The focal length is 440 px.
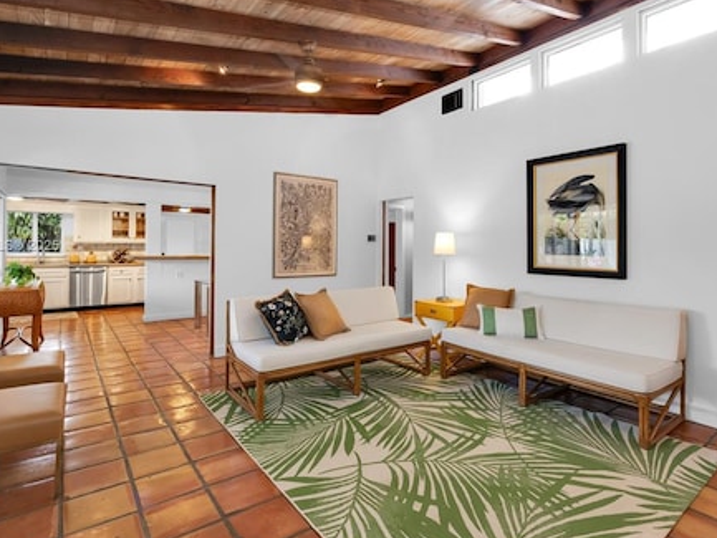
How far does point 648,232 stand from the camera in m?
3.34

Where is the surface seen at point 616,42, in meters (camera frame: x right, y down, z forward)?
(2.16, -1.90, 3.49)

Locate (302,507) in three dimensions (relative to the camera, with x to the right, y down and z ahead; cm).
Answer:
(-27, 117, 226)

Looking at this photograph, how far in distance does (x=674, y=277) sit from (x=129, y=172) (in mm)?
5013

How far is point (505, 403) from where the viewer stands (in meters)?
3.57

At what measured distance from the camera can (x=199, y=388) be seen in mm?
4041

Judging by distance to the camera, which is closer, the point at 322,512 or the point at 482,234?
the point at 322,512

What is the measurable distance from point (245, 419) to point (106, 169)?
2.91m

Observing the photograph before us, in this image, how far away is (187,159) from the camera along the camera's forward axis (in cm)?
487

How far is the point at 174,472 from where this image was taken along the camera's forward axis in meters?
2.62

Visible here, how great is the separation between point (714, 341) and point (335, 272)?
4088 mm

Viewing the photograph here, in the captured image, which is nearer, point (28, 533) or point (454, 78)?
point (28, 533)

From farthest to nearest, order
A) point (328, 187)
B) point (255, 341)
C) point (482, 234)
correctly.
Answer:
point (328, 187), point (482, 234), point (255, 341)

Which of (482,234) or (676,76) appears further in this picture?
(482,234)

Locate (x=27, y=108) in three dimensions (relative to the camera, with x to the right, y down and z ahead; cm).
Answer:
(-305, -149, 414)

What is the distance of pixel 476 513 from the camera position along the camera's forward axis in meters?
2.17

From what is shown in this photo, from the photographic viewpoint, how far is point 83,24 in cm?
327

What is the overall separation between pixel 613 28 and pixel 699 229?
1787 mm

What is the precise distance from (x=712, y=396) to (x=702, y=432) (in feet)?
0.92

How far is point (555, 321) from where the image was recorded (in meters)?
3.78

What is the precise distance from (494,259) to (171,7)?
3.57 meters

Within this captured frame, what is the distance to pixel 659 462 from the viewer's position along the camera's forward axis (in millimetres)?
2614

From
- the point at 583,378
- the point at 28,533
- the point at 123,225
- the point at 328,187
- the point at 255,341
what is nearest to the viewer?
the point at 28,533
